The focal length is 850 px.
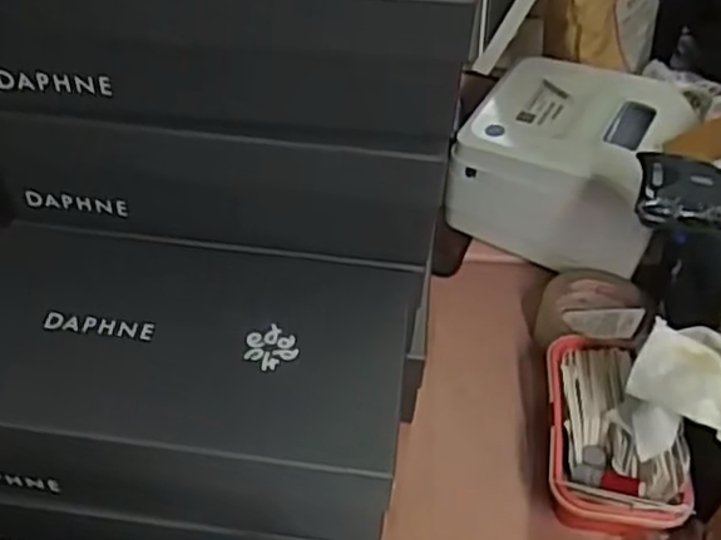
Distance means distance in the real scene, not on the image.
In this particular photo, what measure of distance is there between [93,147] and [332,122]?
0.513ft

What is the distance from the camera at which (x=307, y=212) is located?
55.1cm

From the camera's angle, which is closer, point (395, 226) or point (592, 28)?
point (395, 226)

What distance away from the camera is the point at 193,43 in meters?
0.473

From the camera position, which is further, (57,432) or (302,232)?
(302,232)

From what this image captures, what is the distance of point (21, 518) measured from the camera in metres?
0.568

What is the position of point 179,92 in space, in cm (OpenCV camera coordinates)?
(-10.8, -10.6, 50.0)

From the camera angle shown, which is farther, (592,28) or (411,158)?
(592,28)

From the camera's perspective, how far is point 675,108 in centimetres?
81.8

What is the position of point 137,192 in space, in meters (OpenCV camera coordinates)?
(-0.149, -0.052, 0.557)

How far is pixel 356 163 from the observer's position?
0.519 m

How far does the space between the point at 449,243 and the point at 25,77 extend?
47.7cm

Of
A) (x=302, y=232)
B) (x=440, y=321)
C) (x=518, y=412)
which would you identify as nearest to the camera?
(x=302, y=232)

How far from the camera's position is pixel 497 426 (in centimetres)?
74.0

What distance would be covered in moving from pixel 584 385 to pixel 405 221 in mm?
251

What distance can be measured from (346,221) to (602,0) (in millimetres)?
489

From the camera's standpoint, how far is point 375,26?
464 millimetres

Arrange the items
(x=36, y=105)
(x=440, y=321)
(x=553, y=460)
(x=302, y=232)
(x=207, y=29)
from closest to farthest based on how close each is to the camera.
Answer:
(x=207, y=29), (x=36, y=105), (x=302, y=232), (x=553, y=460), (x=440, y=321)

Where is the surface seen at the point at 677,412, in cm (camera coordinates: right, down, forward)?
(22.1, 10.0, 60.3)

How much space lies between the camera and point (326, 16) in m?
0.460

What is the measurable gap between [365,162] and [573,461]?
1.007 ft

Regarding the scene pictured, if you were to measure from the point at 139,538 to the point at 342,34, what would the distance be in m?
0.357

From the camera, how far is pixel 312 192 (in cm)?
53.6
